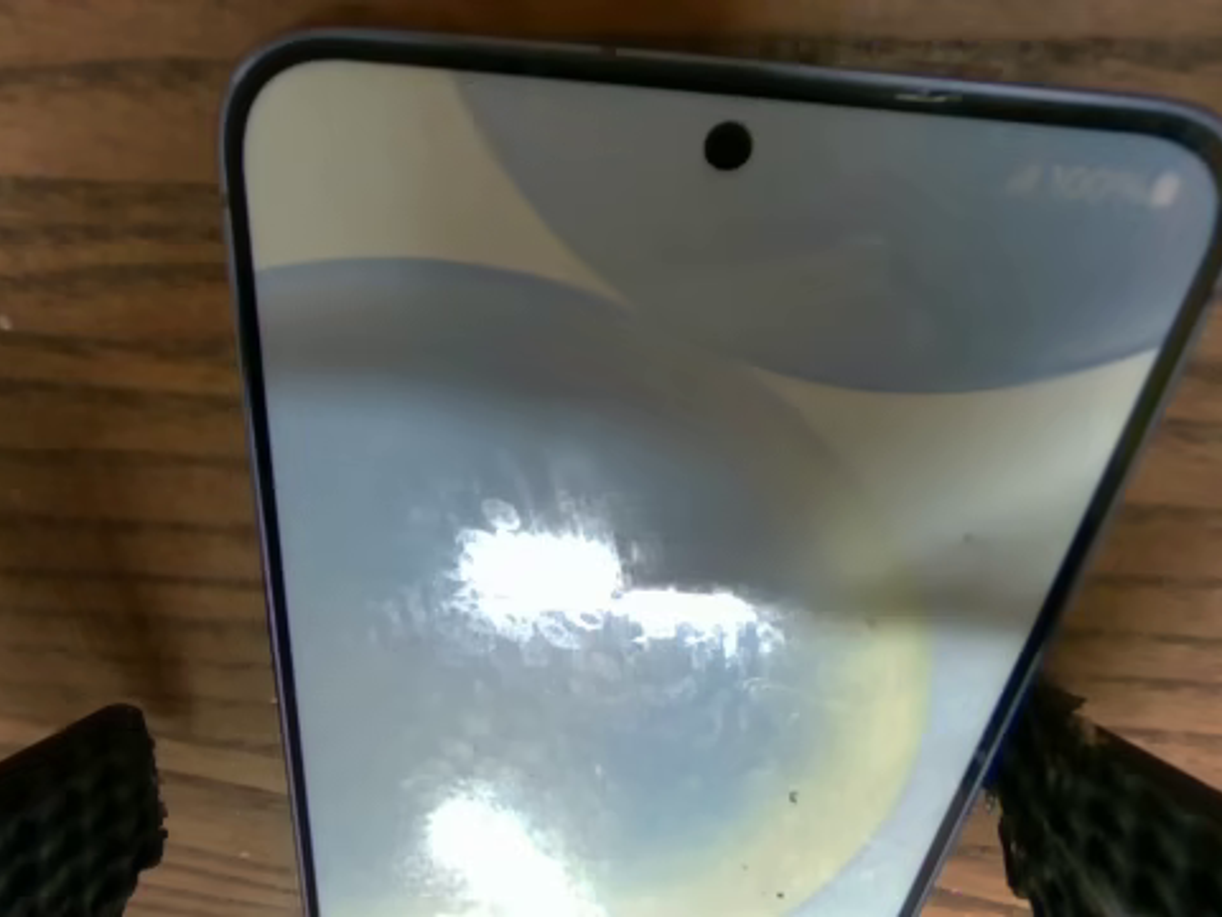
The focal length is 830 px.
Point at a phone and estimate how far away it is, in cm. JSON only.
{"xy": [716, 329], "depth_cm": 7.2}
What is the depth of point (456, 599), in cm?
8.5
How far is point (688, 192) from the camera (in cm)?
6.7
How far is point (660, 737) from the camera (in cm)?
9.0
